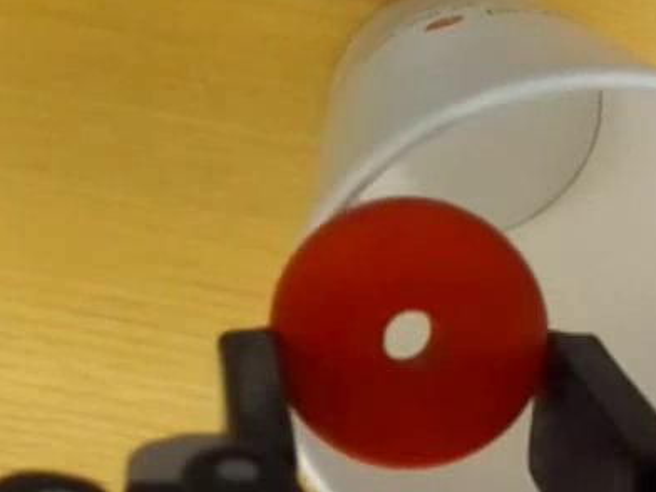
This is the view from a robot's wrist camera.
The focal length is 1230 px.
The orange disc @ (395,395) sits 166 mm from the camera.
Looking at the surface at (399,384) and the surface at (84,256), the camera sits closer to the surface at (399,384).
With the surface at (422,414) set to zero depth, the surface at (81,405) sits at 150 mm.
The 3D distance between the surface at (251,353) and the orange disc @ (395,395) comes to 22 mm.
